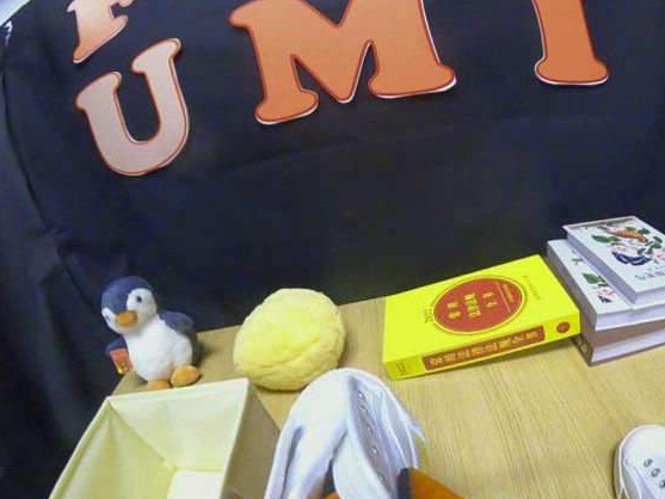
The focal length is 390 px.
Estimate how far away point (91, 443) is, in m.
0.296
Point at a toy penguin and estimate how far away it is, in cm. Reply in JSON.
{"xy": [149, 331], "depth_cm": 56.7}
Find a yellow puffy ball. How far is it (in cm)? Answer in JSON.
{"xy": [290, 337], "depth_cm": 49.1}
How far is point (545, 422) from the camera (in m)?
0.398
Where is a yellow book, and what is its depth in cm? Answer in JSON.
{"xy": [478, 316], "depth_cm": 51.0}
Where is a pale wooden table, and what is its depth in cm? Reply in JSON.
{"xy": [546, 437], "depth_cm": 37.9}
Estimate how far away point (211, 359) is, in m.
0.663
